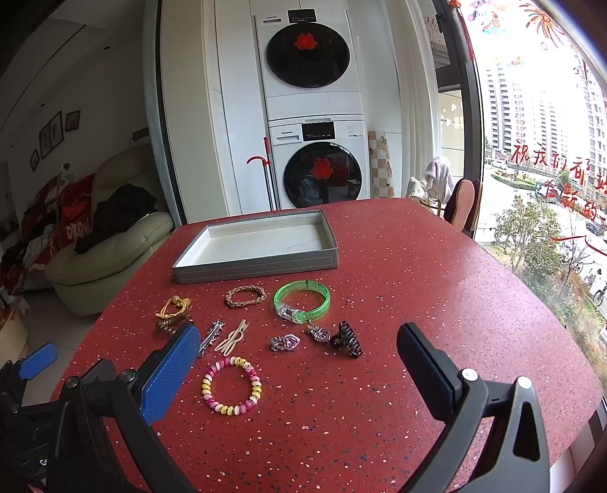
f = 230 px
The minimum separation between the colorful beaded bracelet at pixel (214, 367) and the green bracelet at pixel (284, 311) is 0.08 m.
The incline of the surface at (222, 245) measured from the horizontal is 1°.
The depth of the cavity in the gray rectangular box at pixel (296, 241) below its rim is 0.03 m.
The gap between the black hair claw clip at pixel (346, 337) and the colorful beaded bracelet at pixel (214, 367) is 0.08 m.
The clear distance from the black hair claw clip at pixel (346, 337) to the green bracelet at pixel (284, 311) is 0.04 m.
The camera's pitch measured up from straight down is 64°.
